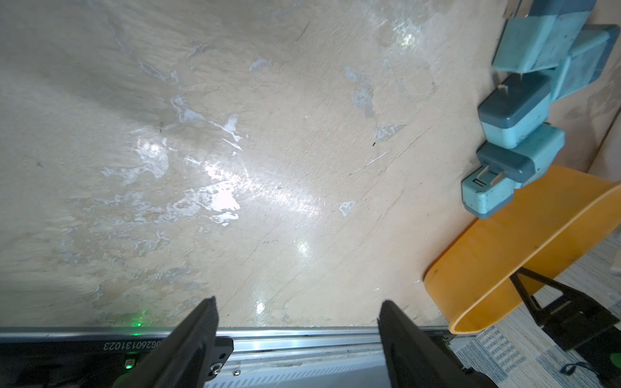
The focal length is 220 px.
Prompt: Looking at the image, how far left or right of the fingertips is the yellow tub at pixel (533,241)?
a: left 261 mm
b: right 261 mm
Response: b: right 261 mm

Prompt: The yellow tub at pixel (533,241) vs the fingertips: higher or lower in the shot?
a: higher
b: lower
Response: a: higher

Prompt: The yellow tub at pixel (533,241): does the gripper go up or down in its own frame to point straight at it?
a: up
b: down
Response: b: down

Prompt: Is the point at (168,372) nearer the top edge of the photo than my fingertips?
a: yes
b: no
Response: b: no

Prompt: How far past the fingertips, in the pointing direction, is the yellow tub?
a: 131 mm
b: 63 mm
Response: a: 131 mm

